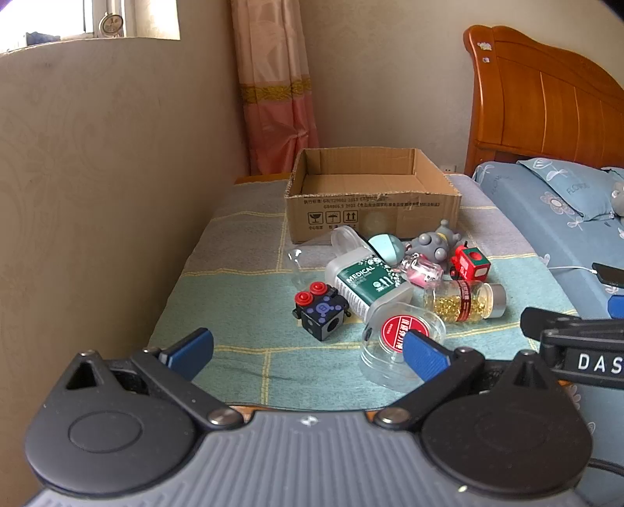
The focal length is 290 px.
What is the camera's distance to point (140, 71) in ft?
1.040

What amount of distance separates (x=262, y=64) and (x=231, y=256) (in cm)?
63.1

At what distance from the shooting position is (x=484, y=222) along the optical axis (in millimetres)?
444

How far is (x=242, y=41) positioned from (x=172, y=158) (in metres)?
0.498

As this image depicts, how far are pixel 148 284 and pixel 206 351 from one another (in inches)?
12.95

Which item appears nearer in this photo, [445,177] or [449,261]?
[449,261]

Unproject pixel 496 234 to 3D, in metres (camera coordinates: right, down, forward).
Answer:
(0.316, -0.046, 0.412)

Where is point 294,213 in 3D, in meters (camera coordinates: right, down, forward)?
(-0.019, -0.065, 0.387)

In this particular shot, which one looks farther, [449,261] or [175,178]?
[175,178]

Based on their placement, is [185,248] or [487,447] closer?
[487,447]

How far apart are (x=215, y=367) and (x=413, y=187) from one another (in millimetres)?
470

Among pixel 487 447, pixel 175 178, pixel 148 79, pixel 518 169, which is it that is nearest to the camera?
pixel 487 447

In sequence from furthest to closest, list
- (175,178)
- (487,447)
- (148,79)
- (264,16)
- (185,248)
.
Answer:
(264,16)
(185,248)
(175,178)
(148,79)
(487,447)

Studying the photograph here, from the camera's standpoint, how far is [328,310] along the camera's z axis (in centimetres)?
28.6

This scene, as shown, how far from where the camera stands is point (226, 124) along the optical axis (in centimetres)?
72.3

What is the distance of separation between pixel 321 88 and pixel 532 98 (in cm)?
92.4

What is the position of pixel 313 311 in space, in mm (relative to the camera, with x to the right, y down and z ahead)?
(5, 49, 286)

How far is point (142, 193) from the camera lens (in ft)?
1.223

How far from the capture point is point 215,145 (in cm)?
65.3

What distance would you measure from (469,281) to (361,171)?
37.9 centimetres

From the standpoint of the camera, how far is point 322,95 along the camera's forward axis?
1051 mm

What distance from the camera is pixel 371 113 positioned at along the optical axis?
1.087 metres

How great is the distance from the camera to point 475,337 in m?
0.268
